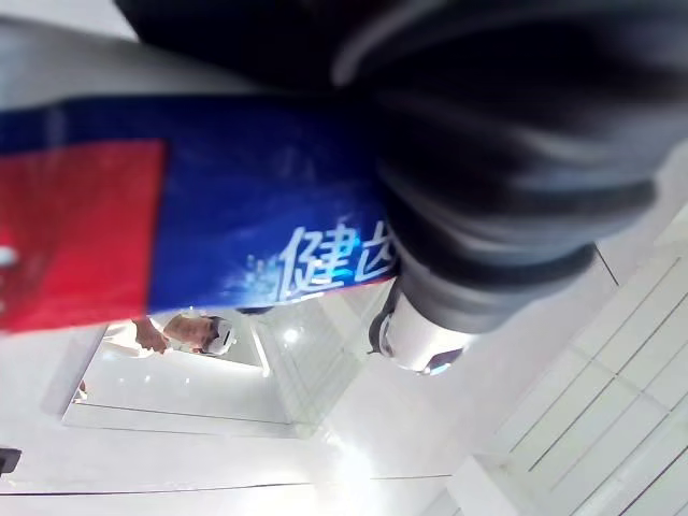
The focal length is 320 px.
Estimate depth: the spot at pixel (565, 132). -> 0.067 m
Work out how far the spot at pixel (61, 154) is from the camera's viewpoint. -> 0.073 m
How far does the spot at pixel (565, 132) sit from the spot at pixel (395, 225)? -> 0.051 m
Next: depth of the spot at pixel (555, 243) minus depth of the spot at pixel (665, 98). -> 0.031 m
